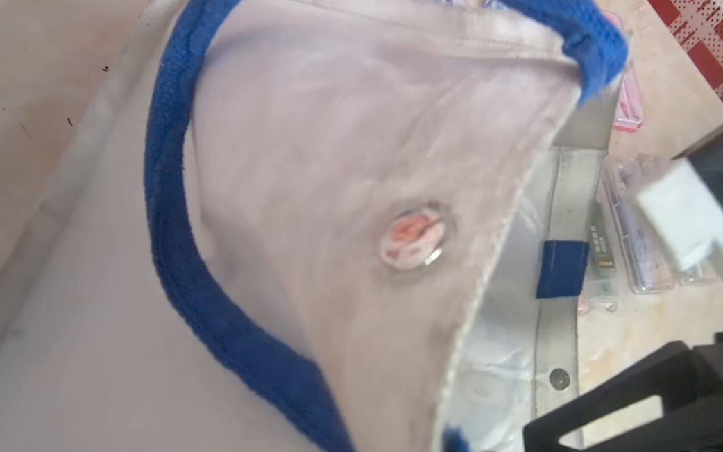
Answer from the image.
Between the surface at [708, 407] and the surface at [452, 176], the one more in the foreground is the surface at [452, 176].
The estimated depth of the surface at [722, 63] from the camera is 0.602 meters.
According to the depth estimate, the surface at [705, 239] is 0.120 meters from the camera.
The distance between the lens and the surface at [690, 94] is 0.550 meters.
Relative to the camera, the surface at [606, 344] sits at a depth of 0.391 meters.
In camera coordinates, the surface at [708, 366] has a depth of 0.152 meters.
